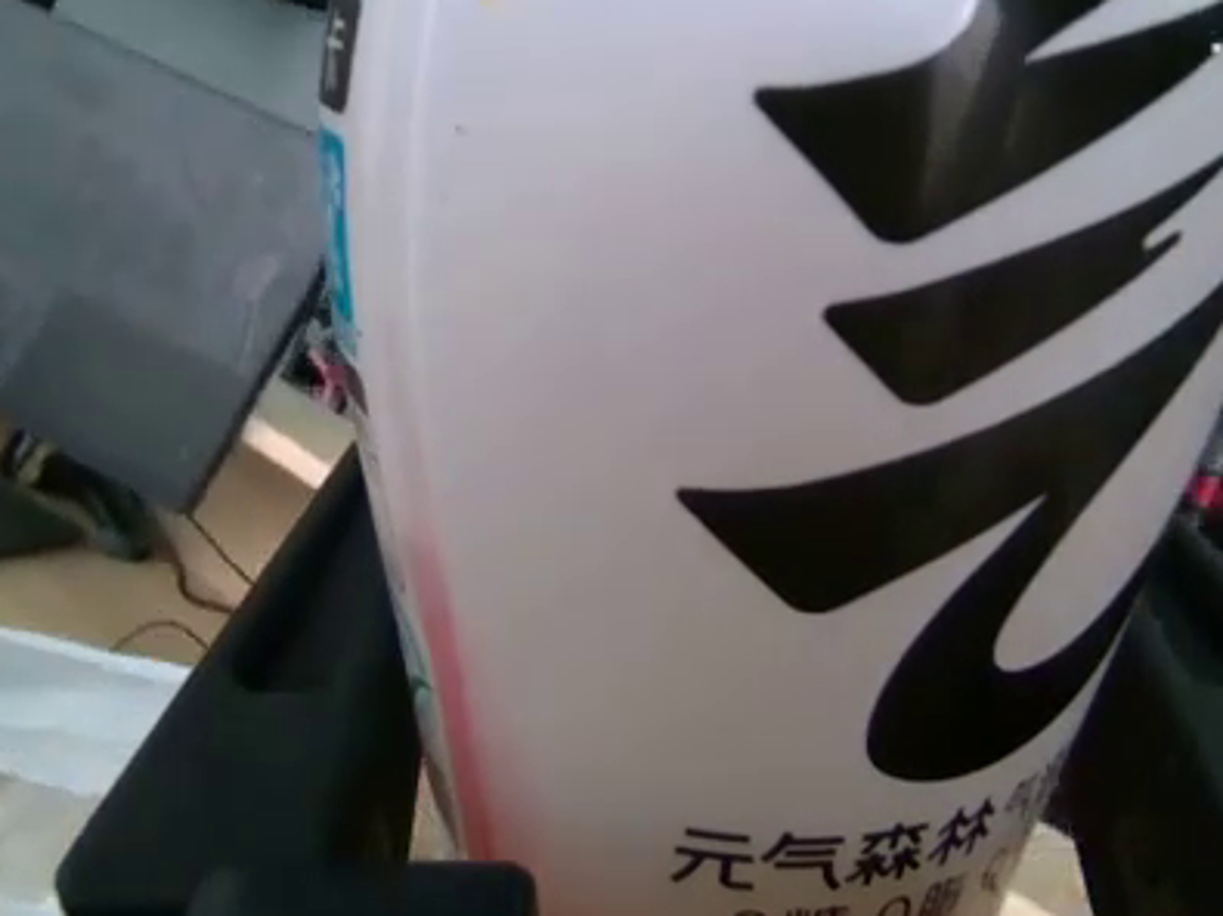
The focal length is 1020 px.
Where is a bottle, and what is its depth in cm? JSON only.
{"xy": [806, 400], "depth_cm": 5.9}
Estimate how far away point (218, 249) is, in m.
0.73
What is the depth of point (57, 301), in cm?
72.7
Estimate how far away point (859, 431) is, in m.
0.06
